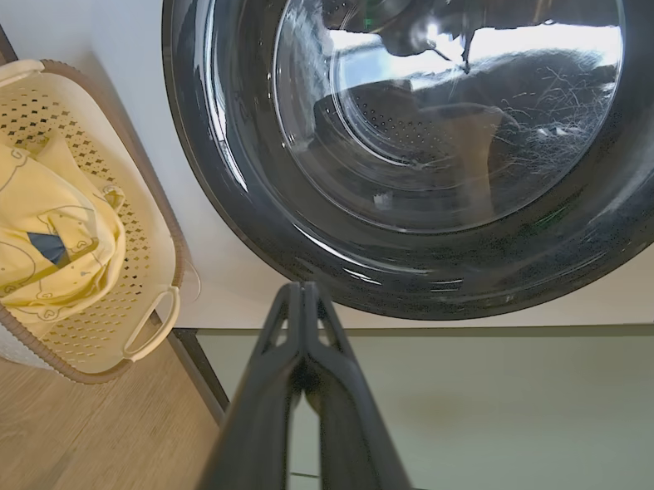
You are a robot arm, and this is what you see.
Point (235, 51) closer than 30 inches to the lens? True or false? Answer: True
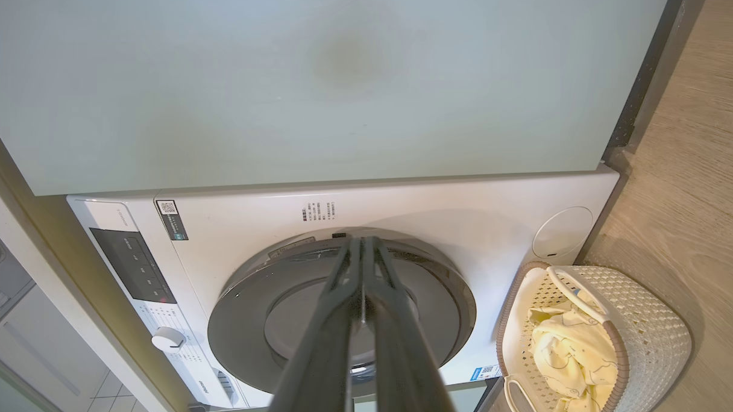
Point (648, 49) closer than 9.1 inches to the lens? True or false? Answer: False
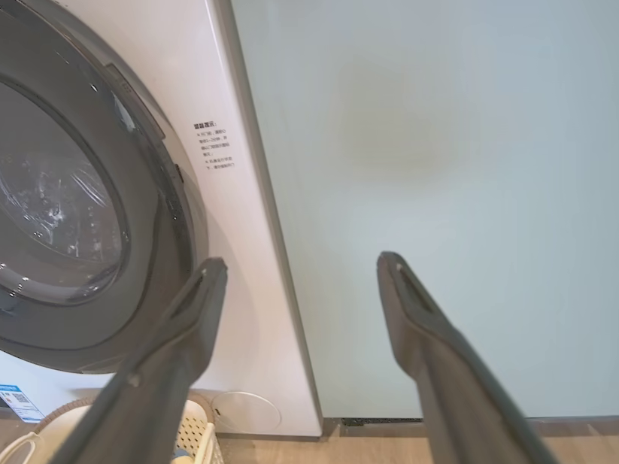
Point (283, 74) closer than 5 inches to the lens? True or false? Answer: False
